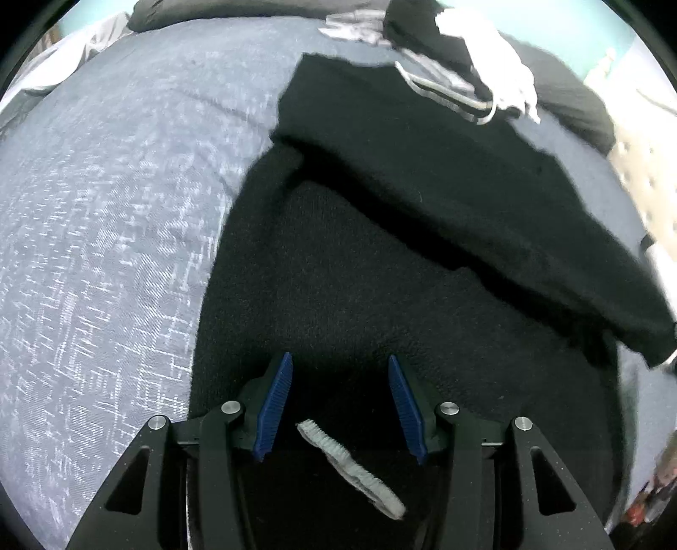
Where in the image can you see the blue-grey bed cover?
(106, 212)

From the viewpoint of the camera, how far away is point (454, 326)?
14.0 centimetres

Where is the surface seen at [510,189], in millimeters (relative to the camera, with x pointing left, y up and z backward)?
(-171, 98, -206)

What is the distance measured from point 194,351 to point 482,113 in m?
0.456

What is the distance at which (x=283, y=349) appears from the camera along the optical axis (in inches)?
4.73

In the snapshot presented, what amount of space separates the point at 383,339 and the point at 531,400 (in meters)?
0.121

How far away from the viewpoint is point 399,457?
108mm

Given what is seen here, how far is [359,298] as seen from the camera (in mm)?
138

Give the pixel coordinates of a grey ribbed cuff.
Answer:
(351, 466)

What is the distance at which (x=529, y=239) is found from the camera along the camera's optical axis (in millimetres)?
183

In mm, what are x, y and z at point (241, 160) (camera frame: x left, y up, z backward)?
(69, 89, -158)

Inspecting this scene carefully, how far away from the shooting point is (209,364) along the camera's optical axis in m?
0.108

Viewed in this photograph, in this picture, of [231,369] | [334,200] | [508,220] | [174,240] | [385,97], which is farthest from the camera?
[385,97]

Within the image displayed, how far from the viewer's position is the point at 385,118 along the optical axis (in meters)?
0.201

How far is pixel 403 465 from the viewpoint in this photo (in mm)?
106

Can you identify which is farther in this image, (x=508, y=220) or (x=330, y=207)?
(x=508, y=220)

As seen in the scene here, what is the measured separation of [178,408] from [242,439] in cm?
6.4

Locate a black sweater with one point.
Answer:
(423,191)

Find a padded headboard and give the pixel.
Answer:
(635,161)

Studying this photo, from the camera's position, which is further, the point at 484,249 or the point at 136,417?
the point at 484,249

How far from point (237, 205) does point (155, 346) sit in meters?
0.093
